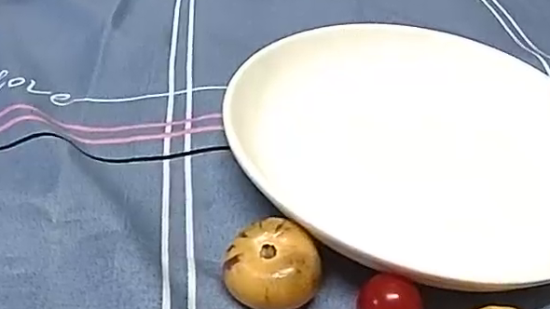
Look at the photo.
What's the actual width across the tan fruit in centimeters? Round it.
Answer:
Approximately 5 cm.
